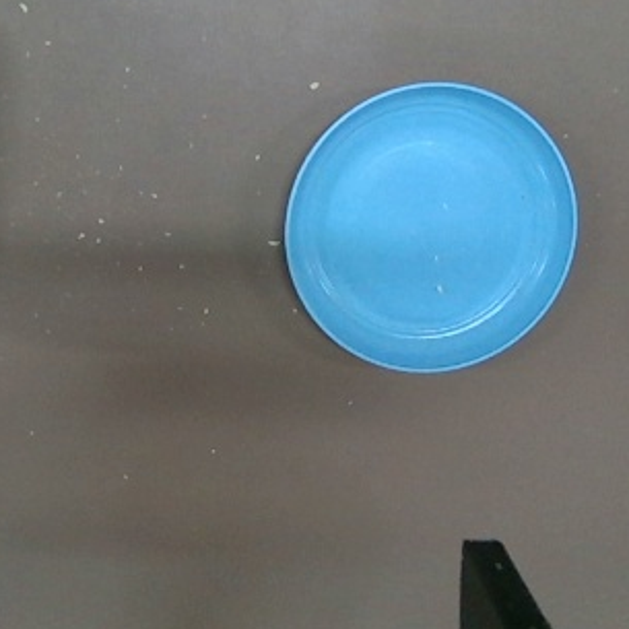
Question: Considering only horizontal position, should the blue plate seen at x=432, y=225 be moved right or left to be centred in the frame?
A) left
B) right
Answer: A

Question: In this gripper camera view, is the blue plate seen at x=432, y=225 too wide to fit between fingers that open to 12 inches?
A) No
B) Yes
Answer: A

